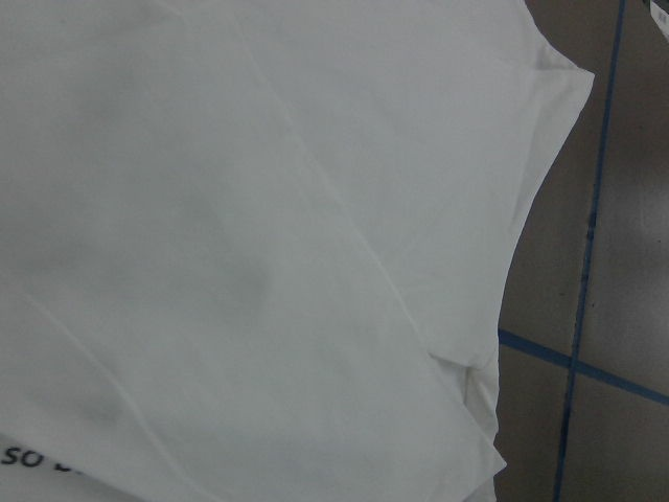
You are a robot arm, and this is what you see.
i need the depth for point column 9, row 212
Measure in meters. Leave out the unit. 0.164
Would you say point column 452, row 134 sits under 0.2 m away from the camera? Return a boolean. false
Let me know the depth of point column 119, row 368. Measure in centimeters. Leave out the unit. 18.4
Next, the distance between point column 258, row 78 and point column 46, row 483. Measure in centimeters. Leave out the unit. 18.4
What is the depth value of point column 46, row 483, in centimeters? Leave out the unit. 17.1
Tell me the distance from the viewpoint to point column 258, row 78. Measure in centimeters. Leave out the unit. 22.5
